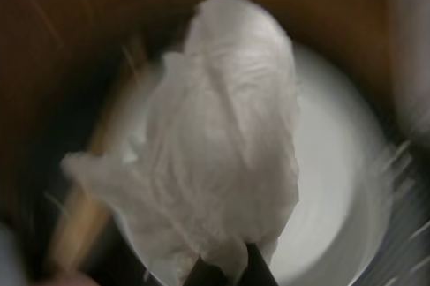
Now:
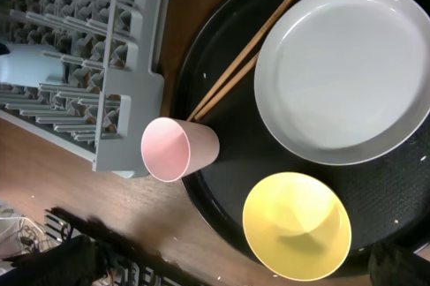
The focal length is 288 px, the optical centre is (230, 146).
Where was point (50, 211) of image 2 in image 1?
out of view
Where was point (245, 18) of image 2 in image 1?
[77, 116]
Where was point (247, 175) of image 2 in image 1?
out of view
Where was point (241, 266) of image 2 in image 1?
out of view
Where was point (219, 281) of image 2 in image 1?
out of view
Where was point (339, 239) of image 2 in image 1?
out of view
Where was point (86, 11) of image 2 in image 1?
out of view
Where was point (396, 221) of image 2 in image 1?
out of view
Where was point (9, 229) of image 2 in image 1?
out of view
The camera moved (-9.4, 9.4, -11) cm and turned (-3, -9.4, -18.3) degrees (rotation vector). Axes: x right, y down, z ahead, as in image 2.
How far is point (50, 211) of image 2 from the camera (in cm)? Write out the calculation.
Same point in image 1: out of view, so can't triangulate
Depth by eye ~ 60.5 cm
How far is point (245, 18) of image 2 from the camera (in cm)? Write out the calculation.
Same point in image 1: (77, 116)
Lens distortion: small
Without the rotation = (77, 116) rotated by (3, 9.4, 18.3) degrees = (149, 66)
Parallax in x = 149 - 245 = -96 px
Pixels from centre = 149 - 230 = -81 px
Depth = (focal length * move right - pixels from centre * move ahead) / parallax = (288 * (-9.4) - (-81) * (-11)) / (-96) = (-2707.2 - 891) / (-96) = -3598.2 / (-96) = 37.5 cm
